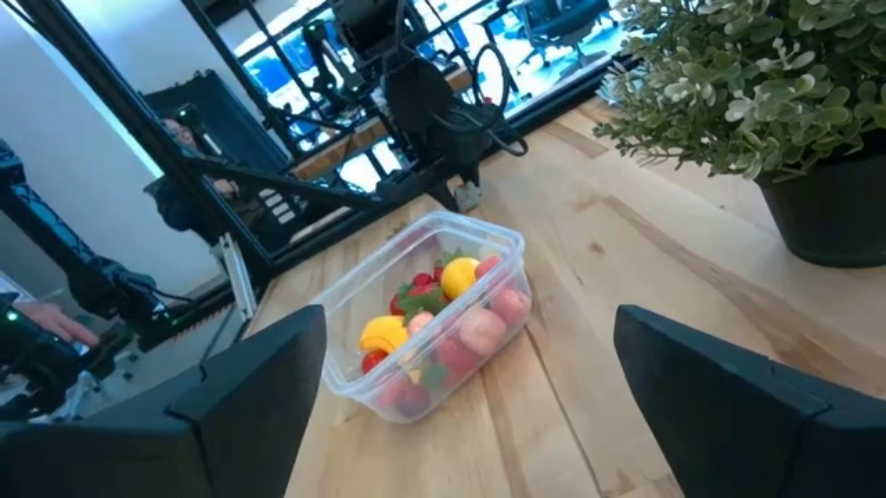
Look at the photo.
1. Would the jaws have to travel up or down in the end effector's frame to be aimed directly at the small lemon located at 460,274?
down
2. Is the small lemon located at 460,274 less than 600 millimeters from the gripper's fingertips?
yep
